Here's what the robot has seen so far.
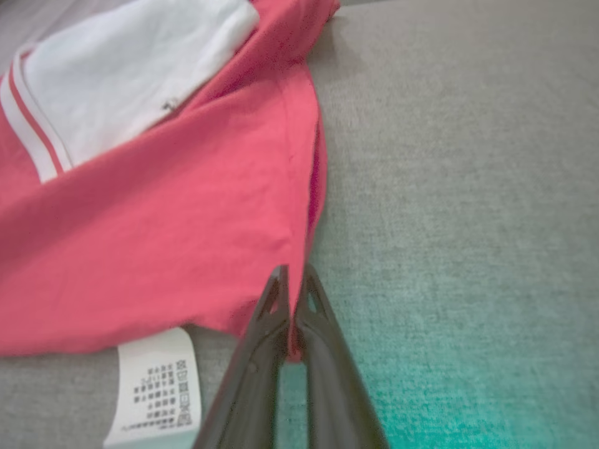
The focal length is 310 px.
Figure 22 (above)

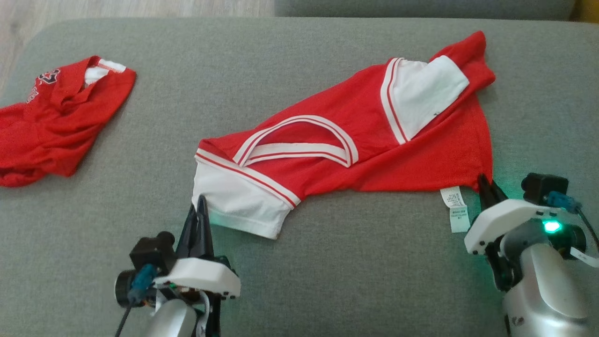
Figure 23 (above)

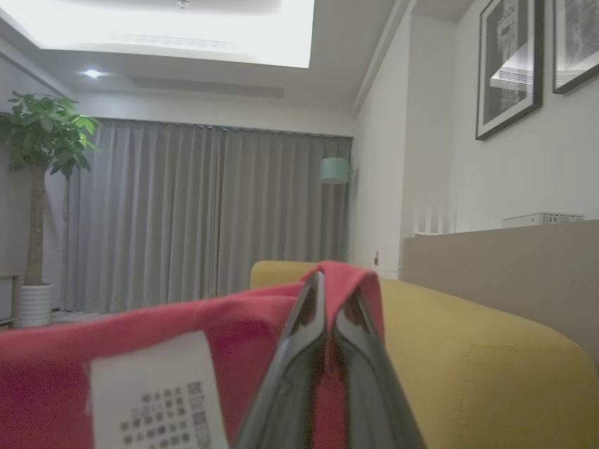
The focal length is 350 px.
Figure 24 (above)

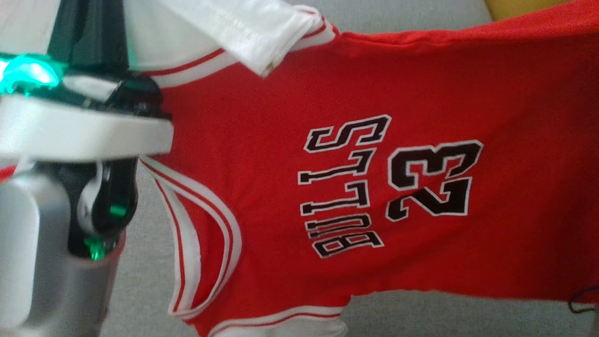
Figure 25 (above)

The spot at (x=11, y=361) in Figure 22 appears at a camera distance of 0.10 m.
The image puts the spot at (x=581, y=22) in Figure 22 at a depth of 0.19 m.
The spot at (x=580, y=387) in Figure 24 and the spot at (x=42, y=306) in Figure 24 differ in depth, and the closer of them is the spot at (x=580, y=387) in Figure 24.
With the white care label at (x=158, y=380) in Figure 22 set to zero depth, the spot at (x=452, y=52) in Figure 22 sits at 0.09 m.
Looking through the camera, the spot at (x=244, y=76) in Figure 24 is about 3.42 m away.
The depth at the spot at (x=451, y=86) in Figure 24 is 1.95 m.
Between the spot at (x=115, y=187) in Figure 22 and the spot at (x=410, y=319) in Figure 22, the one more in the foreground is the spot at (x=410, y=319) in Figure 22.
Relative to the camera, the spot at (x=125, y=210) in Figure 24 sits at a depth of 3.84 m.
